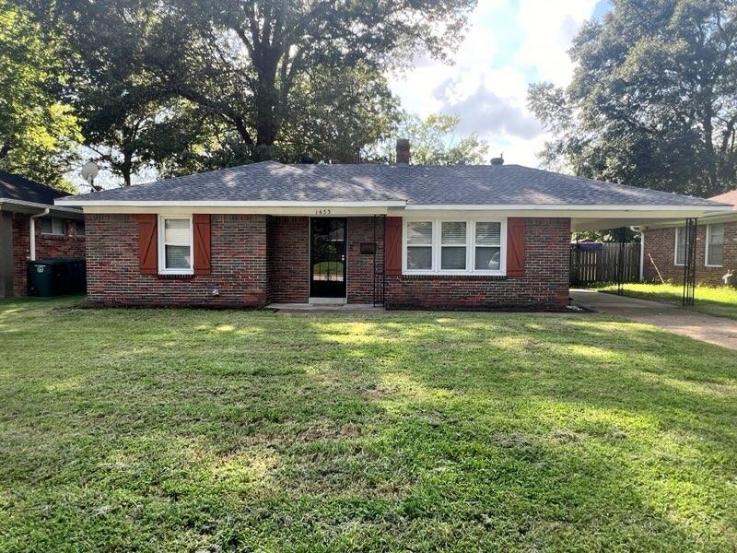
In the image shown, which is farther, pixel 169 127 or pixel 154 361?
pixel 169 127

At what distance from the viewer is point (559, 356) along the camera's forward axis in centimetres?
588

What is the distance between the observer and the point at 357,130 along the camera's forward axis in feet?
67.4

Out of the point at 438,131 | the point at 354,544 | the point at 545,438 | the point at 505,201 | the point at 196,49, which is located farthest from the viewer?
the point at 438,131

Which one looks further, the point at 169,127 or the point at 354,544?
the point at 169,127

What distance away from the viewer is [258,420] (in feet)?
12.1

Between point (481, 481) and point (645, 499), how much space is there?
92 centimetres

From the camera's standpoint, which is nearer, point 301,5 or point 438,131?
point 301,5

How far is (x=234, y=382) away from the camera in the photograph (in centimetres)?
469

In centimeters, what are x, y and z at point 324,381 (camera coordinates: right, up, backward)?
(-45, -108, -473)

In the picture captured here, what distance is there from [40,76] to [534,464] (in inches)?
818

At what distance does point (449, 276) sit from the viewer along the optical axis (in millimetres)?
10906

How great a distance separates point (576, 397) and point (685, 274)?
9556mm

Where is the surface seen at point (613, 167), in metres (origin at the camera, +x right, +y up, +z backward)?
(12.69, 5.66, -23.73)

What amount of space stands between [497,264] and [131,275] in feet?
28.4

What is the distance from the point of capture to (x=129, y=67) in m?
18.2

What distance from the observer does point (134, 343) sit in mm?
6543

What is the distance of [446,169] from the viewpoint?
1466 cm

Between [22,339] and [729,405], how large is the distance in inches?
346

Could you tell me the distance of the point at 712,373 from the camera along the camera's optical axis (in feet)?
16.9

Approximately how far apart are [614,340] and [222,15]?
1778 centimetres

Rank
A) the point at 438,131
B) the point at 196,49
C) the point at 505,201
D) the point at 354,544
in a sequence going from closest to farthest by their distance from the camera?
the point at 354,544
the point at 505,201
the point at 196,49
the point at 438,131

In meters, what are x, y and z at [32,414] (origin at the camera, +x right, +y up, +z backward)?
(-2.79, -1.14, -3.80)
